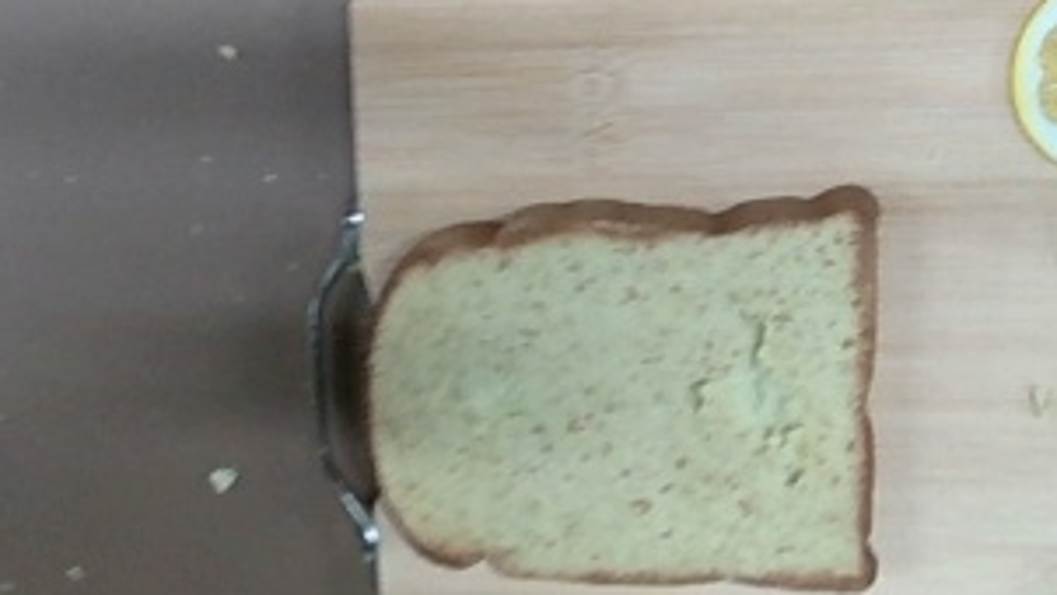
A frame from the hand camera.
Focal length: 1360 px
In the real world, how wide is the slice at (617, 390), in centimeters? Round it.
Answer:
14 cm
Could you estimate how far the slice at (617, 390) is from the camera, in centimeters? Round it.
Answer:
38 cm
